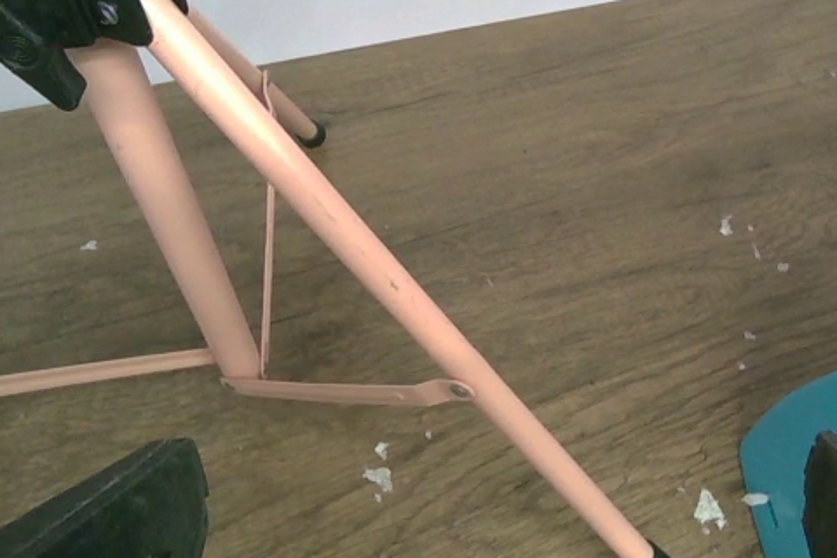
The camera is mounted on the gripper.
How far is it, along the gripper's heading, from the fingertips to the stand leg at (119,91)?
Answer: Still 0.126 m.
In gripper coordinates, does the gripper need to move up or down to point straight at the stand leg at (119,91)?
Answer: Move up.
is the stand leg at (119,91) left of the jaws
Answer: Yes.
